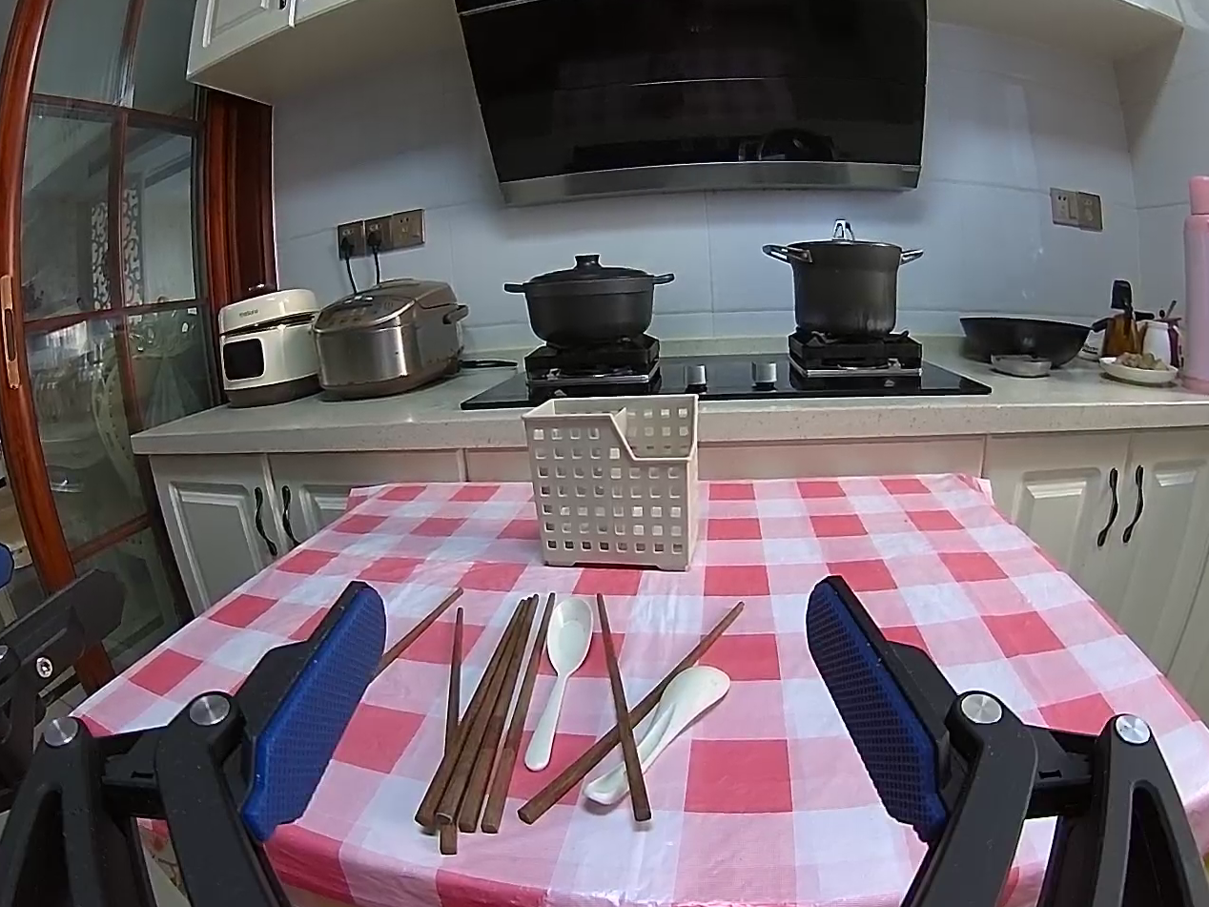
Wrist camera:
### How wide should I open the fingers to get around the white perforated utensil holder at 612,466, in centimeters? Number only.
14.8

